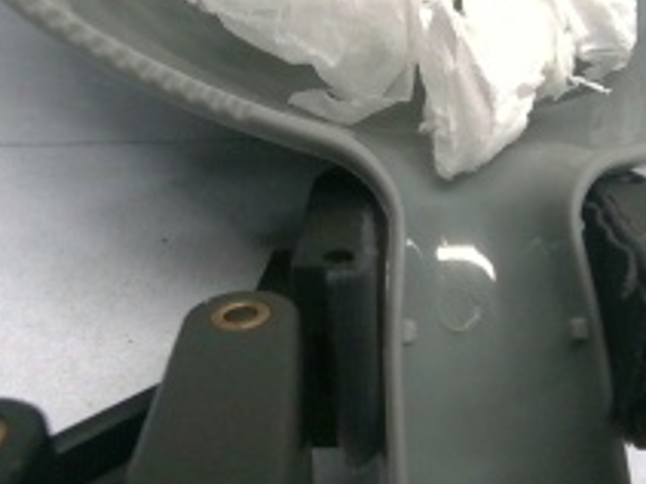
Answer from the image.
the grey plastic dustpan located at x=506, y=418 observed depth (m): 0.078
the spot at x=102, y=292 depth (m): 0.107
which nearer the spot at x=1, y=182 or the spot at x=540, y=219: spot at x=540, y=219
